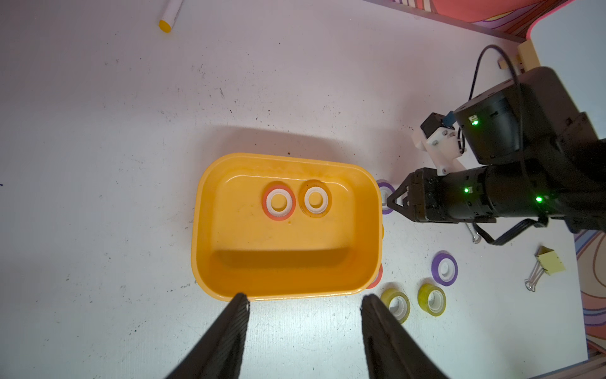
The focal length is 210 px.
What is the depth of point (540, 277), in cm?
46.1
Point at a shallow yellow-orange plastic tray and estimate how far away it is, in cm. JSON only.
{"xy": [304, 255], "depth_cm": 33.4}
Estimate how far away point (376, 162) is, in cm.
38.3
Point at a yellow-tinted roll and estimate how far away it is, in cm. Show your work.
Position in the image: (432, 297)
Edge pixels: (418, 292), (445, 306)
Span in the image = sqrt((445 - 418)^2 + (306 - 292)^2) = 30 px
Real span: about 5.1 cm
Distance from the camera = focal length * real span / span in the image = 210 * 5.1 / 30 = 35.7 cm
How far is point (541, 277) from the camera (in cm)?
46.1
